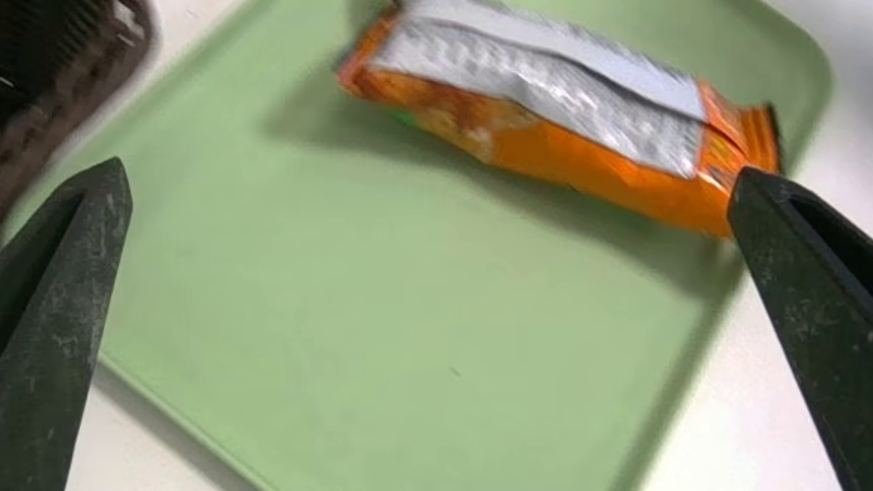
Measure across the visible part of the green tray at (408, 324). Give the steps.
Real size ≈ 26.9 cm
Opposite edges: (229, 20), (686, 383)
Apparent size = √((686 − 229)² + (383 − 20)²) = 584 px
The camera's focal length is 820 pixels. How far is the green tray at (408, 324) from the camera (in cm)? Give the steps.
Depth = focal length × real size / apparent size = 820 × 26.9 / 584 = 37.8 cm
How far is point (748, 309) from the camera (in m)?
0.39
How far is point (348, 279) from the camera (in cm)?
35.2
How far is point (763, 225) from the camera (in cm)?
11.1
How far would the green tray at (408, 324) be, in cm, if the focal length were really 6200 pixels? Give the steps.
Depth = focal length × real size / apparent size = 6200 × 26.9 / 584 = 285.6 cm
